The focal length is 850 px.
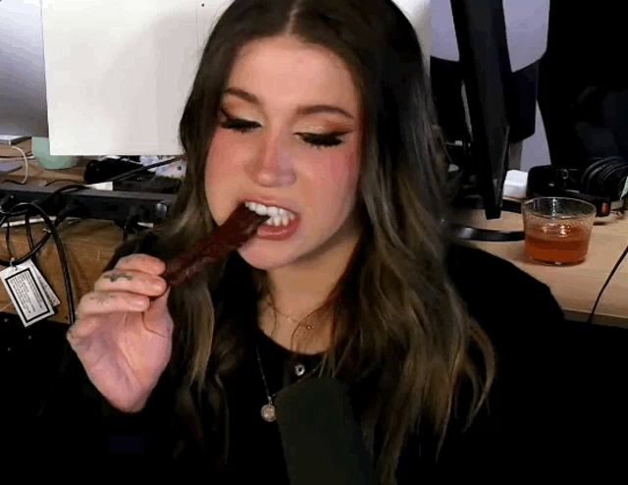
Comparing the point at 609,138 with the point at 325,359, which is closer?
the point at 325,359

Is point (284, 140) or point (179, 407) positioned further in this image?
point (179, 407)

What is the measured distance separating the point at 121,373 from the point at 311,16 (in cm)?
41

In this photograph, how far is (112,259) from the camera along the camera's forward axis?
1039mm

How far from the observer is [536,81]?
1.48 m

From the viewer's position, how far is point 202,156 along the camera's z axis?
929 mm

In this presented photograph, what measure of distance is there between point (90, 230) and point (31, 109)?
186 millimetres

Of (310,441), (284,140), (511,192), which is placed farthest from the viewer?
(511,192)

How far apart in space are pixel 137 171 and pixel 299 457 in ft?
2.44

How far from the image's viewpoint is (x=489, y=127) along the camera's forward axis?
3.49 ft

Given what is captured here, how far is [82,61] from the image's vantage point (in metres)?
1.12

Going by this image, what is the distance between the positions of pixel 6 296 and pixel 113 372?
12.0 inches

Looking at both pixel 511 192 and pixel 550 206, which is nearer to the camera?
pixel 550 206

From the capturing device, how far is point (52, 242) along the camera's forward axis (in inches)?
43.6

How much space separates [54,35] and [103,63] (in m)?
0.07

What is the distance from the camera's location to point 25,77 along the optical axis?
3.76 ft

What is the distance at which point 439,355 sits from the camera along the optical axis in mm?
932

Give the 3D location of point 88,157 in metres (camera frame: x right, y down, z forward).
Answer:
(-0.39, -0.15, 1.46)

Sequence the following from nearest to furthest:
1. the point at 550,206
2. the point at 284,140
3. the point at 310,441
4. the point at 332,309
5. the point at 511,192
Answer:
the point at 310,441 → the point at 284,140 → the point at 332,309 → the point at 550,206 → the point at 511,192

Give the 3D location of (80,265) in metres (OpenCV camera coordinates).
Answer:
(-0.30, 0.03, 1.11)

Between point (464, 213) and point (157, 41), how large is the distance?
0.52m

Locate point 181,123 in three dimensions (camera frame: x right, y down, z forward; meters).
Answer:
(-0.16, -0.14, 1.00)

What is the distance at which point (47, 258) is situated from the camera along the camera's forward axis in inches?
43.6
